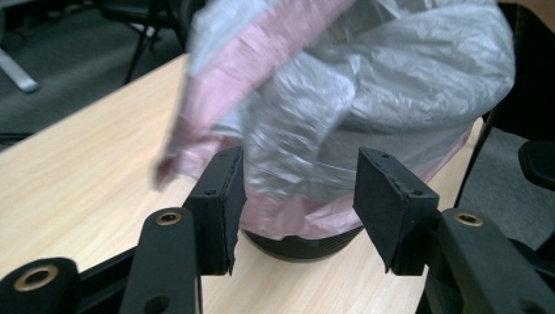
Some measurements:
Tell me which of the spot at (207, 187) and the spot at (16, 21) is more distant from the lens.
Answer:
the spot at (16, 21)
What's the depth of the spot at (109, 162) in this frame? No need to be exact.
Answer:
roughly 44 centimeters
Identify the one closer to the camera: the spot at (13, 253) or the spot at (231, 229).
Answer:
the spot at (231, 229)
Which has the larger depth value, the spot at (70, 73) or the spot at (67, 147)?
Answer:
the spot at (70, 73)
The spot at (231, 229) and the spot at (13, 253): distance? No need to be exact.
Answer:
roughly 41 centimeters
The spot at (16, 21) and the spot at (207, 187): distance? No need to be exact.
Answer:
roughly 247 centimeters
